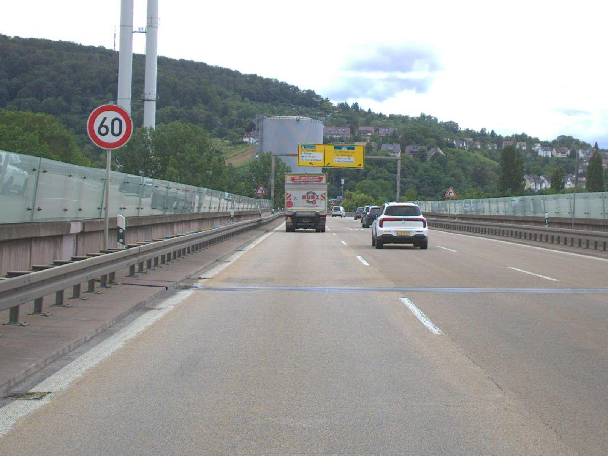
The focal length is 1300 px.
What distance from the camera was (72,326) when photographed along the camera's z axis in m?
15.2

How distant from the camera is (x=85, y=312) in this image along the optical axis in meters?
17.1

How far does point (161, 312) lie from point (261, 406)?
28.2 ft

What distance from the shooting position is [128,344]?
14.3 meters

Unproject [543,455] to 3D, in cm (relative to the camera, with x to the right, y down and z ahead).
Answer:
(151, 142, 818)

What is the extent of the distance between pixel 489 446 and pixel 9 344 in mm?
6309

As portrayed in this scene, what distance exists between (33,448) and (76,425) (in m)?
0.90

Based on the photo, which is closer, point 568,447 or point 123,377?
point 568,447

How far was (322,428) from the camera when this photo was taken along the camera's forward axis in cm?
912

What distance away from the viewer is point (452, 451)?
27.1 ft

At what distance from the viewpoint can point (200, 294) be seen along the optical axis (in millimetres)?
21959

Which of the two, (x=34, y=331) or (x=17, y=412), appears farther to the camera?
(x=34, y=331)

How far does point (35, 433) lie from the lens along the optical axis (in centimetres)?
869

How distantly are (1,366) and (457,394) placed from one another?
400 centimetres

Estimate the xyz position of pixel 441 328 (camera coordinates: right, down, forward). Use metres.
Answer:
(1.75, 1.26, 16.53)

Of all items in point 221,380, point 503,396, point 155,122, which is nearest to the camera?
point 503,396

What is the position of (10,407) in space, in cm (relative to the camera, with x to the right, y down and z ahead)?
(-223, 136, 992)

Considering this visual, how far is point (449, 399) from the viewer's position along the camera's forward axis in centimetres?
1046

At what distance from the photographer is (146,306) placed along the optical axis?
1859cm

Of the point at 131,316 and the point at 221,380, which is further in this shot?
the point at 131,316

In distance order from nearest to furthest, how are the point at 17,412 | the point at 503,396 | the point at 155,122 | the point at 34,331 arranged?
the point at 17,412
the point at 503,396
the point at 34,331
the point at 155,122

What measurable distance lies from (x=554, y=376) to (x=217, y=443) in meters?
4.55

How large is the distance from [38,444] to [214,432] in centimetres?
121
